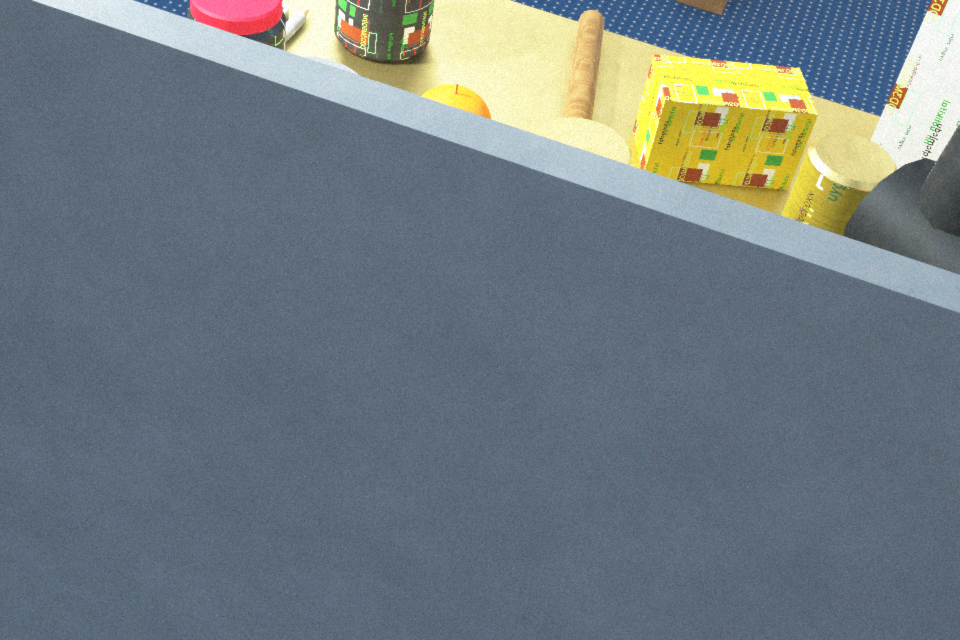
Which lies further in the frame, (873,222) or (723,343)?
(873,222)

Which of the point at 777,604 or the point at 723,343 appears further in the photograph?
the point at 777,604

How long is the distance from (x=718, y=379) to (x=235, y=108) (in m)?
0.206

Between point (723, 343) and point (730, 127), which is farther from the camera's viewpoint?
point (730, 127)

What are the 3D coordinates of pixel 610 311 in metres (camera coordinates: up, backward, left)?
(0.003, -0.449, -0.048)

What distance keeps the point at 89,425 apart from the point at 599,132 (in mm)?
441

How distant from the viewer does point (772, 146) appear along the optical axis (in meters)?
1.006

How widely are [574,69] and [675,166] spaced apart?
14.6cm

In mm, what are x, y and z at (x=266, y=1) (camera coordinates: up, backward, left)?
(247, -939, 166)

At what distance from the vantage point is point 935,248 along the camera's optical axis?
0.669 m

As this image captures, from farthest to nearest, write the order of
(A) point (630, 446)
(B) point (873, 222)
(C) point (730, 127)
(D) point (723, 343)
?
(C) point (730, 127) → (B) point (873, 222) → (A) point (630, 446) → (D) point (723, 343)

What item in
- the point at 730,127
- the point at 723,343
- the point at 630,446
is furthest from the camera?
the point at 730,127

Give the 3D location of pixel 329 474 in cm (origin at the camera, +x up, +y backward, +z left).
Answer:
(-7.4, -57.8, 7.2)

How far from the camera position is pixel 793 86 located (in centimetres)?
100.9

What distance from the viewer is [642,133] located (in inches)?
40.77

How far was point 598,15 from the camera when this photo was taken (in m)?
1.158

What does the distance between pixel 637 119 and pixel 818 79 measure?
195.9cm

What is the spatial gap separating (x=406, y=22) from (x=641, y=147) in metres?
0.236

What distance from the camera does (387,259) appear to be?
473mm

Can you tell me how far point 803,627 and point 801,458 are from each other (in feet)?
0.342

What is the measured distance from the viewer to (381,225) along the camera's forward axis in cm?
46.2

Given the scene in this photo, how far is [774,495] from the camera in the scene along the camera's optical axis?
1.575 ft

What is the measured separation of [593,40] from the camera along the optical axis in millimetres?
1124
